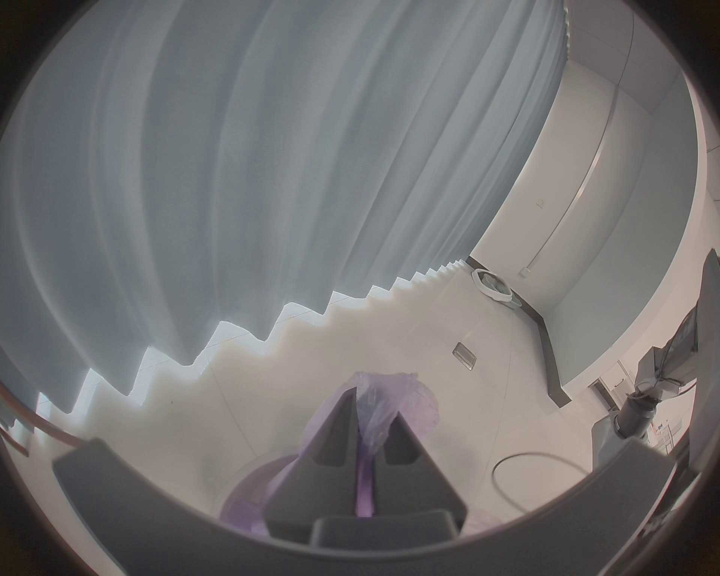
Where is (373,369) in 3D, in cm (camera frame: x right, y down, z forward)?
(4.7, 26.4, 61.4)

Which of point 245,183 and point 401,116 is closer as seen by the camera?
point 245,183

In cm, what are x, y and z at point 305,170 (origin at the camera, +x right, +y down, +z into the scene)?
(-9.2, -20.6, 30.1)

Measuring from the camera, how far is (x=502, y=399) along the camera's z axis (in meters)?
0.651

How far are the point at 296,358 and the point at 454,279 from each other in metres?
1.281

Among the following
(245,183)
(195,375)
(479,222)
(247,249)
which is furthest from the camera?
(479,222)

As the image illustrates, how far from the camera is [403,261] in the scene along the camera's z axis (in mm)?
810

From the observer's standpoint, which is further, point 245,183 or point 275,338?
point 275,338

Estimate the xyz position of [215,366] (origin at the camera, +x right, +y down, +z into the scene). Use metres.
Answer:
(-0.368, 0.199, 0.412)

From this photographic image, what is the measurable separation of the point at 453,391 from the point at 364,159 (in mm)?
780

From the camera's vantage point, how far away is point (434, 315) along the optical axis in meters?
0.965

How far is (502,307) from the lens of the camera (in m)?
1.391

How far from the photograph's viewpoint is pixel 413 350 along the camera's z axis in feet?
2.433

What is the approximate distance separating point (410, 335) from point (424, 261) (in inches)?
16.24

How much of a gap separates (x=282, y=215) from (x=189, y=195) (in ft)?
0.478

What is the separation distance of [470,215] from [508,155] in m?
0.430

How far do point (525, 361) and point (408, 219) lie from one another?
1.128 m

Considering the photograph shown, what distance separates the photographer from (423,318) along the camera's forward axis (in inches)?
35.92

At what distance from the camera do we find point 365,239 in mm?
591

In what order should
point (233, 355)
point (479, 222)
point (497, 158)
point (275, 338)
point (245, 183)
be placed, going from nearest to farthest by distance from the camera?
point (245, 183)
point (233, 355)
point (275, 338)
point (497, 158)
point (479, 222)

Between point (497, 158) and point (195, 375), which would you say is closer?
point (195, 375)

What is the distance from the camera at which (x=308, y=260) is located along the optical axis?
18.50 inches

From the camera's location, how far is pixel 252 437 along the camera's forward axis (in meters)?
0.331
